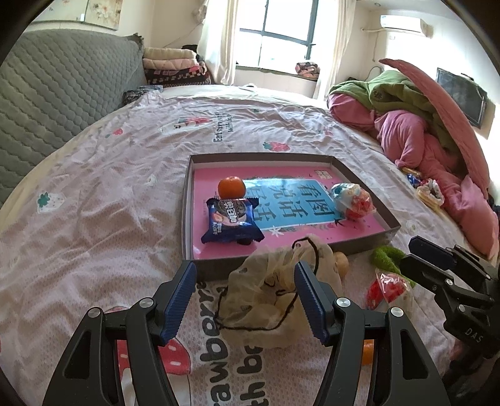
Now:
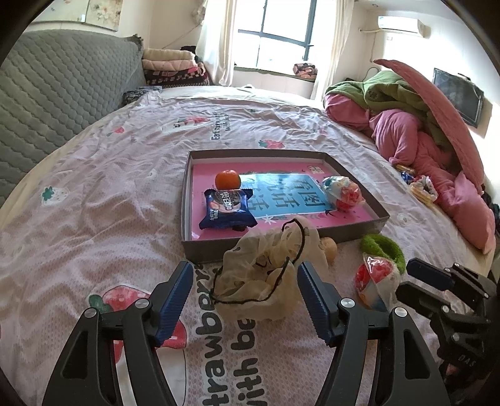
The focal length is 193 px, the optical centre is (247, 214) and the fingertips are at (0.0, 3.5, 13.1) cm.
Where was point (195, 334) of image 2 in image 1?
[199, 360]
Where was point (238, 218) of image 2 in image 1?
[243, 231]
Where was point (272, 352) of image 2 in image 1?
[280, 374]
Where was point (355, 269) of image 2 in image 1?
[366, 285]
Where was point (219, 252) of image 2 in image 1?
[224, 269]
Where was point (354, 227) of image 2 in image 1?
[365, 239]
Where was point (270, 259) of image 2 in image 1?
[279, 279]
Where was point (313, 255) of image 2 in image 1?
[327, 277]
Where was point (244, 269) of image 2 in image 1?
[251, 291]
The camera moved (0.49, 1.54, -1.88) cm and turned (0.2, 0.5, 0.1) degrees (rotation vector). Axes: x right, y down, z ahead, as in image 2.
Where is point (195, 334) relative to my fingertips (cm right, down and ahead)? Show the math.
Match in image 1: (199, 360)
Lens distortion: too large to triangulate
Estimated depth ≈ 13.5 cm
Right of the camera ≈ -4.3 cm
Down from the camera ≈ 10.0 cm
Offset = (right, down, depth) − fingertips = (-4.3, 10.0, 13.5) − (0.0, 3.5, 13.1) = (-4.3, 6.5, 0.4) cm
Between the fingers? no
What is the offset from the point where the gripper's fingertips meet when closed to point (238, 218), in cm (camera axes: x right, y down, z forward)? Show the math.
Match in image 1: (243, 231)
Lens distortion: small
Corrected for the turn = (243, 231) rotated by (-0.2, -0.5, -0.1) degrees = (241, 232)
Parallax in y = 232 − 218 = 14 px
Pixels from centre = 232 − 214 = 18 px
Depth = (focal length × move down − pixels from centre × move ahead) ÷ parallax = (193 × 1.54 − 18 × (-1.88)) ÷ 14 = (297.22 − (-33.84)) ÷ 14 = 331.06 ÷ 14 = 23.6 cm
Right of the camera = (x − centre x) × depth ÷ focal length = (238 − 247) × 23.6 ÷ 193 = -1.1 cm
Down from the camera = (y − centre y) × depth ÷ focal length = (218 − 214) × 23.6 ÷ 193 = 0.5 cm
Offset = (right, down, depth) − fingertips = (-1.1, 0.5, 23.6) − (0.0, 3.5, 13.1) = (-1.1, -3.0, 10.5) cm
Between the fingers? no
